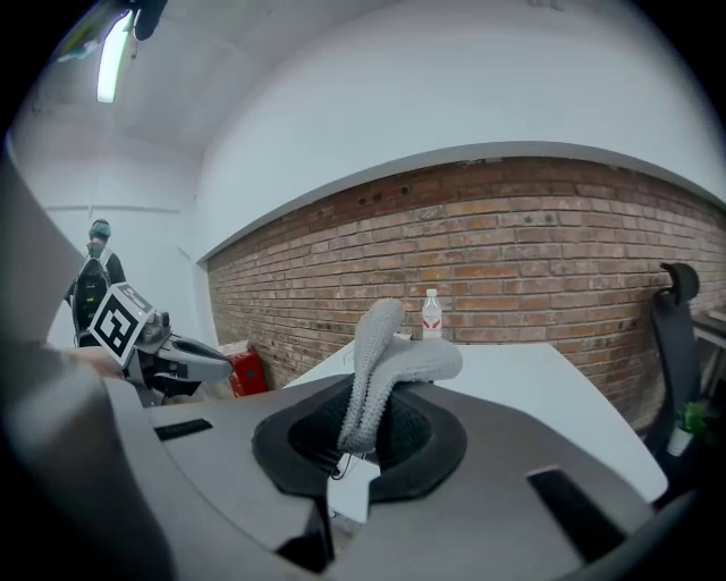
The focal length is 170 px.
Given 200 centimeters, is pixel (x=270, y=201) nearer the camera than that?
yes
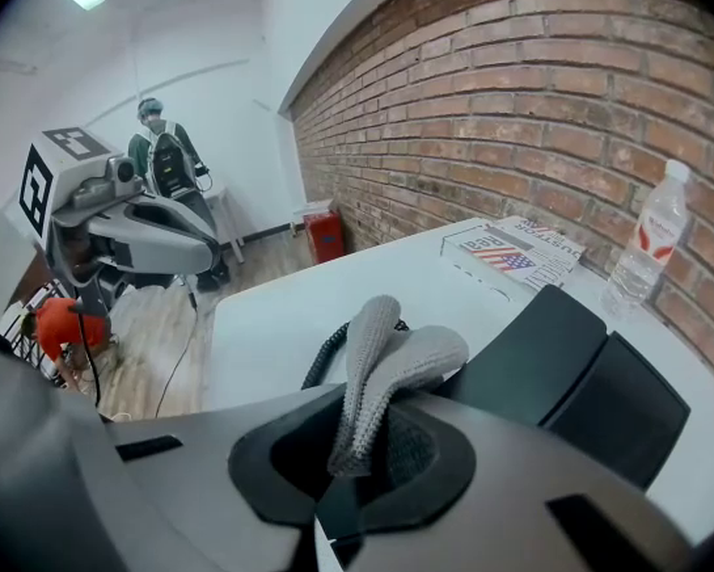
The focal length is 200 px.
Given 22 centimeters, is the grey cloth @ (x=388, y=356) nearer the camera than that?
yes
